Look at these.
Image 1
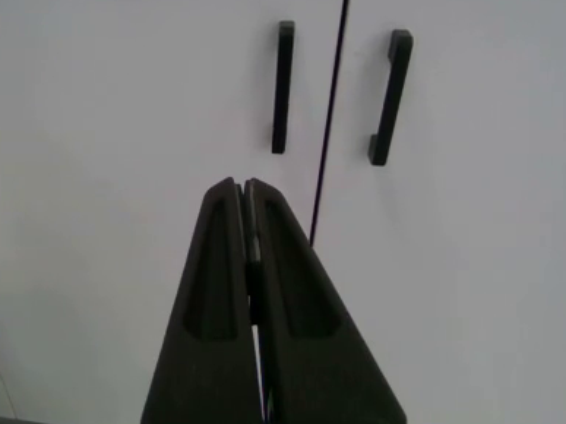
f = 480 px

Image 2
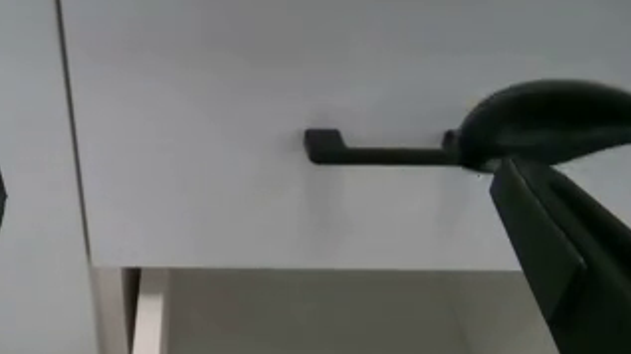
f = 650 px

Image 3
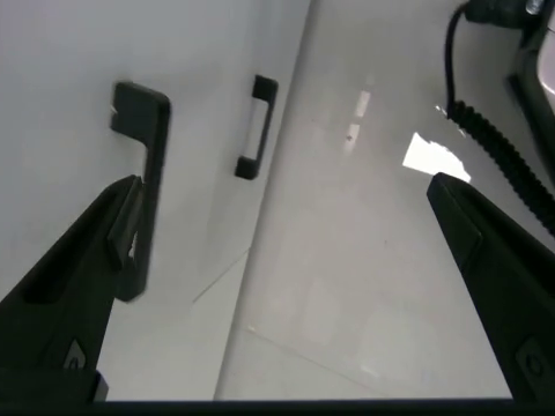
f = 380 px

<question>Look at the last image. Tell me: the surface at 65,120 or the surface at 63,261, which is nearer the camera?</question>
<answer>I'd say the surface at 63,261.</answer>
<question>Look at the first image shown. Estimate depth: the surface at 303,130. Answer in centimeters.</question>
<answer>Roughly 43.7 cm from the viewpoint.</answer>
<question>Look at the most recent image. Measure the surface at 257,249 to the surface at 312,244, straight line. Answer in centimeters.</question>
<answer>9.5 cm or so.</answer>
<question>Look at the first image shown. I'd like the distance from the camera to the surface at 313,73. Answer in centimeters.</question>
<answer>I'd estimate 40.9 cm.</answer>
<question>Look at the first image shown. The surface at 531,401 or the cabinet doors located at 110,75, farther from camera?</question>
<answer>I'd go with the surface at 531,401.</answer>
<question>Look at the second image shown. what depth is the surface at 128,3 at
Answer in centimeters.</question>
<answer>About 31.9 cm from the camera.</answer>
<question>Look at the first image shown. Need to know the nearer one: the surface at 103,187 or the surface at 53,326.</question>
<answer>That's the surface at 103,187.</answer>
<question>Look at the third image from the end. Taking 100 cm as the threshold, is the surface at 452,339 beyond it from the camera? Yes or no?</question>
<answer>no</answer>
